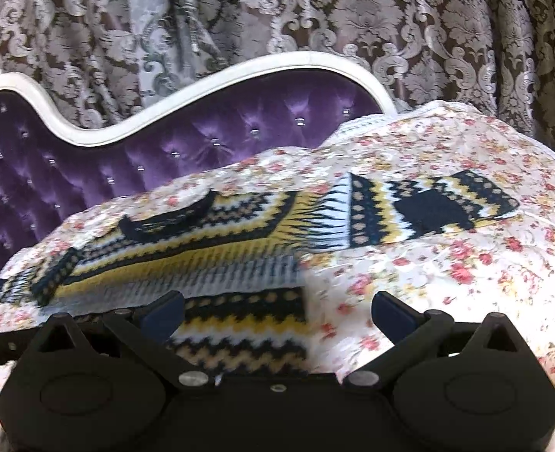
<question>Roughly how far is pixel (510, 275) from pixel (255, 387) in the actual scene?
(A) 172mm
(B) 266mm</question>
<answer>B</answer>
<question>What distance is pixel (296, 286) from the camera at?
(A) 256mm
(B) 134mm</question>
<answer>A</answer>
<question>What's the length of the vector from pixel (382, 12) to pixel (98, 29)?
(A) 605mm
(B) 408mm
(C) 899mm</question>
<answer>A</answer>
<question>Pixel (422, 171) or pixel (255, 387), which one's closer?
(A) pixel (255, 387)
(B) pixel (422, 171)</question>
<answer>A</answer>
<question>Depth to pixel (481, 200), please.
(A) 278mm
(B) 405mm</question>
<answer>A</answer>
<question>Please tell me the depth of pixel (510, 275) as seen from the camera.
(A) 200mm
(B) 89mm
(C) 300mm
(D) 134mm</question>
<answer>A</answer>
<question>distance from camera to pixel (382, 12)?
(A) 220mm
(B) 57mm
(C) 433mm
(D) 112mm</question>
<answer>C</answer>
